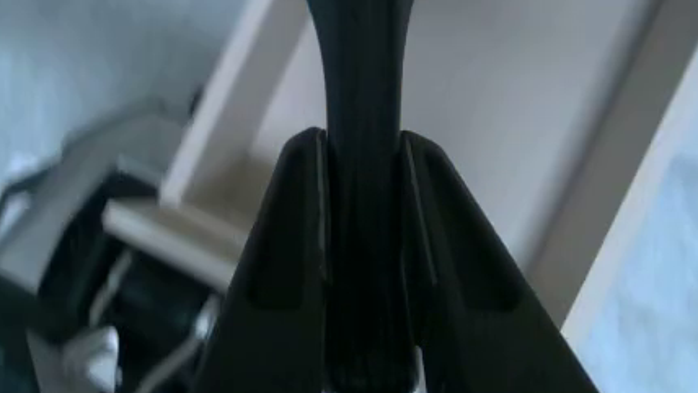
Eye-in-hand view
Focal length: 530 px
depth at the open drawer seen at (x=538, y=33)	0.57m.
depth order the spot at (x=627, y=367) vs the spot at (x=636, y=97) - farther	The spot at (x=627, y=367).
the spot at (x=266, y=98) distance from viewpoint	0.55m.
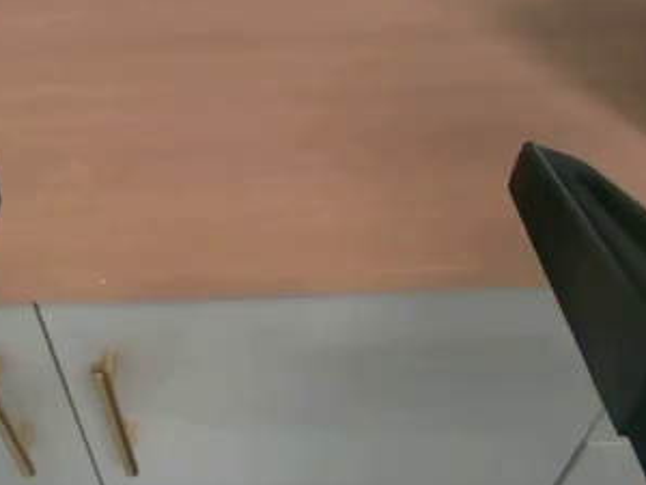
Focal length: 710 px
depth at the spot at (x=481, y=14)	0.65m.
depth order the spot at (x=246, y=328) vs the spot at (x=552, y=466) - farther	The spot at (x=552, y=466).
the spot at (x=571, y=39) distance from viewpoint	0.62m.
